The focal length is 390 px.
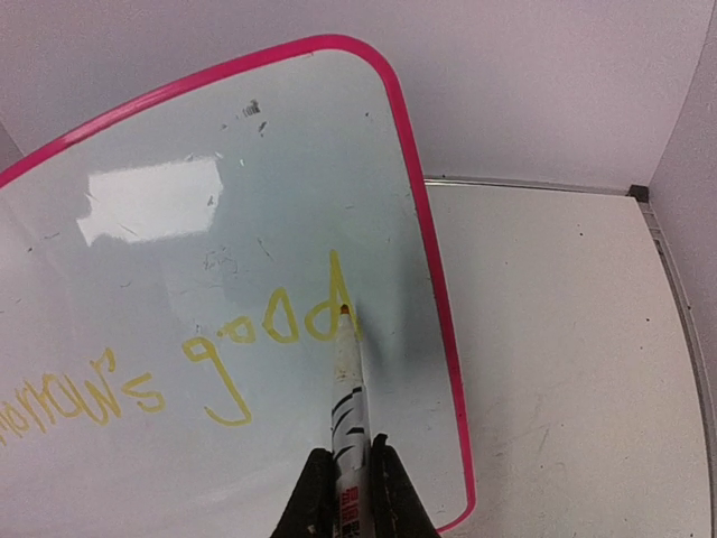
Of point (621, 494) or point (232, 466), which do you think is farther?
point (621, 494)

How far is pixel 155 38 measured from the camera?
0.392 meters

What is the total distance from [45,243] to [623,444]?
0.416 metres

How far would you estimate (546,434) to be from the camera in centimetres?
27.4

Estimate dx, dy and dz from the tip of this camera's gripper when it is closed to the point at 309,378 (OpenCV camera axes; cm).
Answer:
(-2.0, -0.3, 7.5)

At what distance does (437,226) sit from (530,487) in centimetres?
28.7

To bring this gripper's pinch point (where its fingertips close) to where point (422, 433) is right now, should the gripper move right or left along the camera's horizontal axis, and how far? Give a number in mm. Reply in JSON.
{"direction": "right", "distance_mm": 37}

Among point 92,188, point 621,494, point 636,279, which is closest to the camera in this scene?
point 92,188

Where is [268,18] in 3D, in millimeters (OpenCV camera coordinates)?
(-92, -286, 365)

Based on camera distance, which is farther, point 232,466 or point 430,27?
point 430,27

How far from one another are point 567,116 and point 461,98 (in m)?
0.134

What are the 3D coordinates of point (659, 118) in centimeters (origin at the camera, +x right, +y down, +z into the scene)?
(38.4, -19.1, 34.6)

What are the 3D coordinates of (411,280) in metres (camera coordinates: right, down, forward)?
(0.026, 0.004, 0.162)

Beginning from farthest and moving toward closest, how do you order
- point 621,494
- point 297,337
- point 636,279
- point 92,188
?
point 636,279 → point 621,494 → point 297,337 → point 92,188

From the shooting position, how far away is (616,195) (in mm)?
435

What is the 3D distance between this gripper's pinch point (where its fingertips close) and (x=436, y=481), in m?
0.145

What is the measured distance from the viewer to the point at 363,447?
0.084 m

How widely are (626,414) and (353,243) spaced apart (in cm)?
30.2

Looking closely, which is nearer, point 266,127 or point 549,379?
point 266,127

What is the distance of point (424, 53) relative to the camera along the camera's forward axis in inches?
14.69

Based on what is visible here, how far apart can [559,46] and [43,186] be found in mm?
456

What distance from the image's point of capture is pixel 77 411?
0.515ft

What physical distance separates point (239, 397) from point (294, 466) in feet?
0.173

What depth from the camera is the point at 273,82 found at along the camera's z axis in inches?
4.95

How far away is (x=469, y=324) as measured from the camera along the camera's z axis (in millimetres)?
349

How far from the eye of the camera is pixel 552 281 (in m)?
0.363

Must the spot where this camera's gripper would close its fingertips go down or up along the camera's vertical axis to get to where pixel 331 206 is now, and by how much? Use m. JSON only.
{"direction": "up", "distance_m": 0.076}
